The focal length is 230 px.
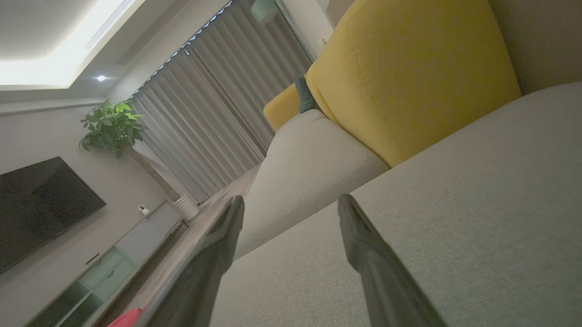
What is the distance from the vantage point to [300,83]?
2382 millimetres

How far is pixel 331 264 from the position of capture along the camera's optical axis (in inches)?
11.92

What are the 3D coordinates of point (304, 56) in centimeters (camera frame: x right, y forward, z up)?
(20.3, 355.2, 156.0)

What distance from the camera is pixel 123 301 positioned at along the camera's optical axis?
6.892 ft

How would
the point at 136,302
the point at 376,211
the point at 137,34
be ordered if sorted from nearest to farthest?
the point at 376,211 < the point at 136,302 < the point at 137,34

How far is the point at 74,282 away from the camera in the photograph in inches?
68.10

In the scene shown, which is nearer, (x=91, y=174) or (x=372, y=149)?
(x=372, y=149)

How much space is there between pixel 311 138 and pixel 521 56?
2.657 ft

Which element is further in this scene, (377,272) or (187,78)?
(187,78)

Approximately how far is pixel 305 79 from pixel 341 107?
1.578 m

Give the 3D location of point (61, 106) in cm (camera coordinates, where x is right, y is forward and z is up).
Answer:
(-297.7, 294.0, 74.7)

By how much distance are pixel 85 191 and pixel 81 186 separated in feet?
0.216

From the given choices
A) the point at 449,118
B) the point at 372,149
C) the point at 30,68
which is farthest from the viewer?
the point at 30,68

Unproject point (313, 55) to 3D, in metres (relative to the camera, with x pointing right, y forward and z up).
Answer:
(0.292, 3.234, 1.432)

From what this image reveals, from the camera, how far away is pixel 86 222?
235.5 cm

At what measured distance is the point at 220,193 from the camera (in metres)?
3.871

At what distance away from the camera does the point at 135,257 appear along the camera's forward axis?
2250 mm

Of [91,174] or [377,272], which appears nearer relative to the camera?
[377,272]

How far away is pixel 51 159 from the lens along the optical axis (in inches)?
93.37

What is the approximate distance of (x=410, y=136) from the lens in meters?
0.543

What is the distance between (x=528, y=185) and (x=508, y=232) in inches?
2.69

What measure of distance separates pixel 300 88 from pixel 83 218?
2.609 m

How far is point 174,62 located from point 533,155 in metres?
4.214
